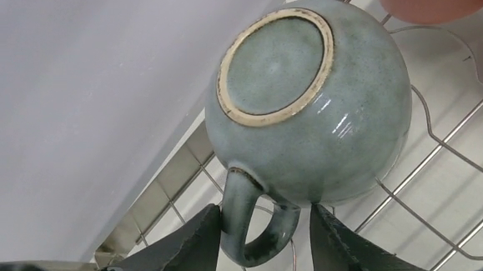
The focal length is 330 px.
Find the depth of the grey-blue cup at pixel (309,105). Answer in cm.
11.6 centimetres

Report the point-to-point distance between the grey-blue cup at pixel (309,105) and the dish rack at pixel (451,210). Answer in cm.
14.3 centimetres

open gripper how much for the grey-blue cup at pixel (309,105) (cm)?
8.4 centimetres

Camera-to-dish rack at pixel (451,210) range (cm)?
20.4 centimetres

